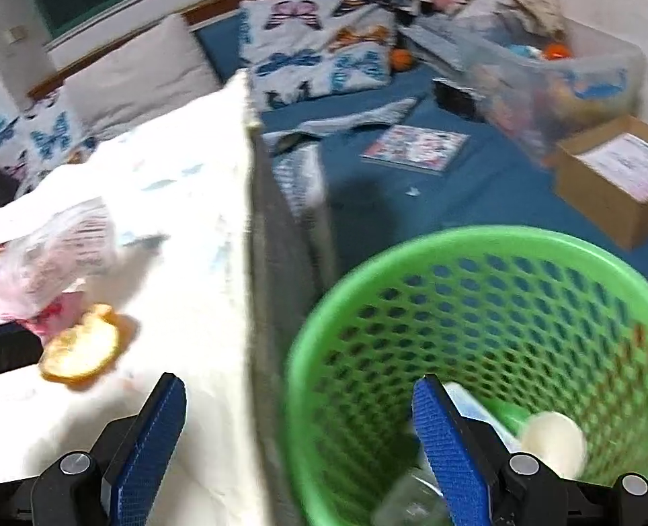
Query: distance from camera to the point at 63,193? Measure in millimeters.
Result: Approximately 541 millimeters.
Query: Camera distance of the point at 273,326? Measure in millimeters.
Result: I'd estimate 281 millimeters.
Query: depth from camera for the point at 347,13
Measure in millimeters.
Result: I'd say 1339 millimeters.
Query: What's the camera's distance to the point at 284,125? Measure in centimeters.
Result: Estimated at 125.9 centimeters.
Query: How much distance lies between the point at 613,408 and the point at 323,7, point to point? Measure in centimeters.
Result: Around 153.8 centimeters.
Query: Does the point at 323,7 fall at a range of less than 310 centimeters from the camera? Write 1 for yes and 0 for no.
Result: 1
